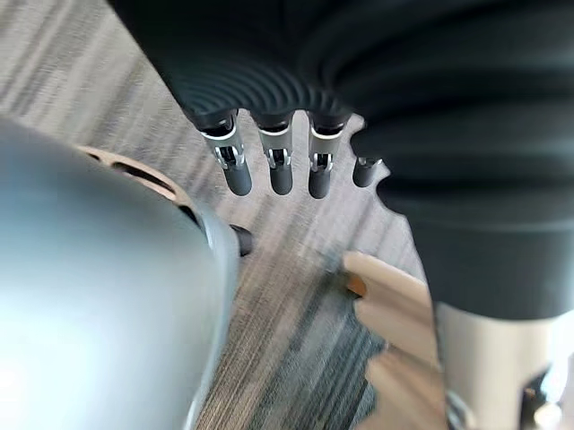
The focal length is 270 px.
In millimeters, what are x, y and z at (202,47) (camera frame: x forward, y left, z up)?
(66, 22, 43)

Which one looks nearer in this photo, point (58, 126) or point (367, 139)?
point (367, 139)

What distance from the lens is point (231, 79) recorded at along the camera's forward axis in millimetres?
76

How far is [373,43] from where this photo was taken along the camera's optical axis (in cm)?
5.1

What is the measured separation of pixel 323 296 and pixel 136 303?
48.1 centimetres

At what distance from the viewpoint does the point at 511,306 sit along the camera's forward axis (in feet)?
0.194

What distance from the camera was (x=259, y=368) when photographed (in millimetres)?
542

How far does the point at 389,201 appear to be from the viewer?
0.069m

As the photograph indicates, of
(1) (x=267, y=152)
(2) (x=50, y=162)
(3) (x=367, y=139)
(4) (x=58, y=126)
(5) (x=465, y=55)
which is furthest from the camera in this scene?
(4) (x=58, y=126)

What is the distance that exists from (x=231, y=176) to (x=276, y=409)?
0.558 meters

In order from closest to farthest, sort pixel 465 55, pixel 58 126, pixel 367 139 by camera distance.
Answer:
1. pixel 465 55
2. pixel 367 139
3. pixel 58 126

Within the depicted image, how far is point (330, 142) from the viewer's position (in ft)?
0.476

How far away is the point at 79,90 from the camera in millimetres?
525

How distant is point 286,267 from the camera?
562 mm

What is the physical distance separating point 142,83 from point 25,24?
25.2 centimetres

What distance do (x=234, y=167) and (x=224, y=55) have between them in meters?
0.091

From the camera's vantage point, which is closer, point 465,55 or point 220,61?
point 465,55

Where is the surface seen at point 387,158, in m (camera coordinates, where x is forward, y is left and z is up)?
(0.064, -0.022, 0.015)

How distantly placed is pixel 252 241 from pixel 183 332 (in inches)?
15.85

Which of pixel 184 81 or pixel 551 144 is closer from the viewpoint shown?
pixel 551 144

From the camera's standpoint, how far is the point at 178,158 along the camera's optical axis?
21.57 inches

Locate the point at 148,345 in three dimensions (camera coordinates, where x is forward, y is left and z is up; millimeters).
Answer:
(128, 68, -57)

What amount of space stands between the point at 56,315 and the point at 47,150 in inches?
3.08
